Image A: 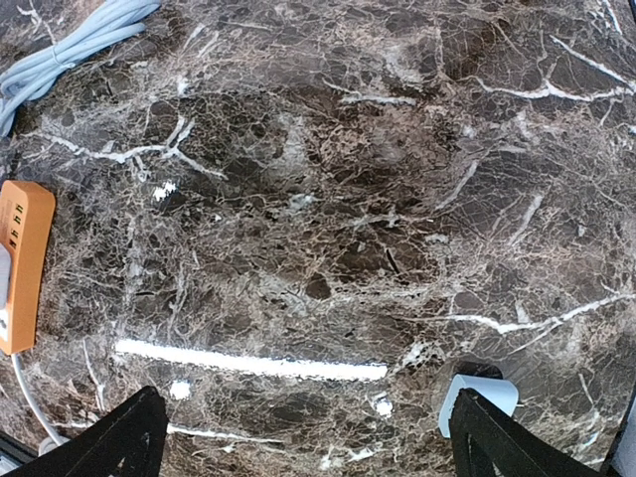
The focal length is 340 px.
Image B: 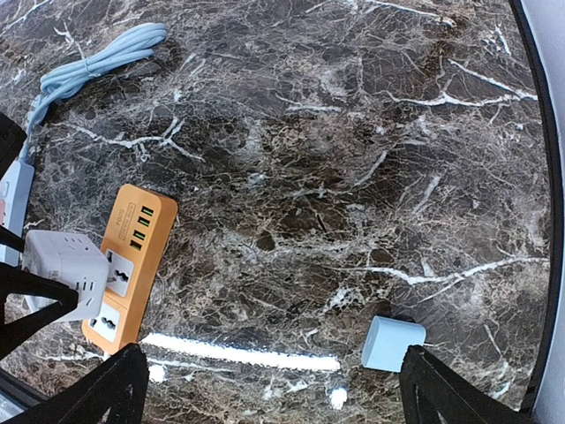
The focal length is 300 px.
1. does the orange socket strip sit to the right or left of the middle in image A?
Left.
